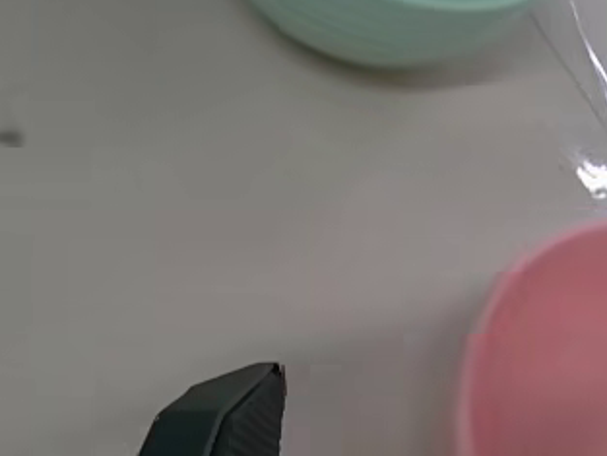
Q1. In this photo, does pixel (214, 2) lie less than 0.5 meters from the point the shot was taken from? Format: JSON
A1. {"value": true}

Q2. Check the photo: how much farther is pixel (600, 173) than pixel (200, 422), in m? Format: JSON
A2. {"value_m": 0.220}

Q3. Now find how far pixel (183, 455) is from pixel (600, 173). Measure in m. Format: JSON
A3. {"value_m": 0.264}

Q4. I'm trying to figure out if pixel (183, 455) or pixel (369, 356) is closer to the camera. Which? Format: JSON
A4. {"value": "pixel (183, 455)"}

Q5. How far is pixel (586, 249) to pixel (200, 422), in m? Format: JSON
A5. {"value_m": 0.162}

